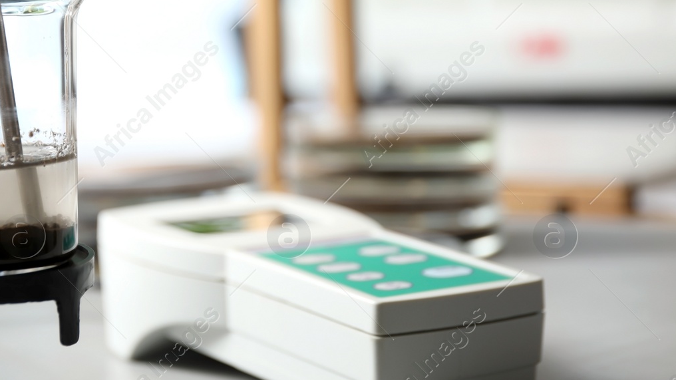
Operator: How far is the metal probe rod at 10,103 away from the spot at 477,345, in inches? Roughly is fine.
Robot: 7
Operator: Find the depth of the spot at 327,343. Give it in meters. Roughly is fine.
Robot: 0.48
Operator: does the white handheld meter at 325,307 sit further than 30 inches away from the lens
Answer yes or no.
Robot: No
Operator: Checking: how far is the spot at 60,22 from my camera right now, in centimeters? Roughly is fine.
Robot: 44
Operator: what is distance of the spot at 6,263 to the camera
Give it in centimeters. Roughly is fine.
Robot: 41
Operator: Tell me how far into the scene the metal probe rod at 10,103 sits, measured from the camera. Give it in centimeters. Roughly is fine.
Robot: 42
